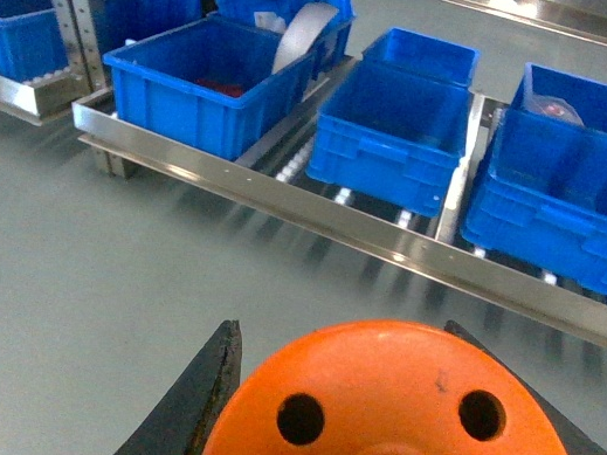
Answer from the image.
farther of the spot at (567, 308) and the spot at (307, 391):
The spot at (567, 308)
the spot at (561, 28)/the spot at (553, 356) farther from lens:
The spot at (553, 356)
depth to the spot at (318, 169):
42.6 inches
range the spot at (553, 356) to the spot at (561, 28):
35.4 inches
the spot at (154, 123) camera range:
42.9 inches
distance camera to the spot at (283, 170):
43.8 inches
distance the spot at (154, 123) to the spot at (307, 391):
43.9 inches
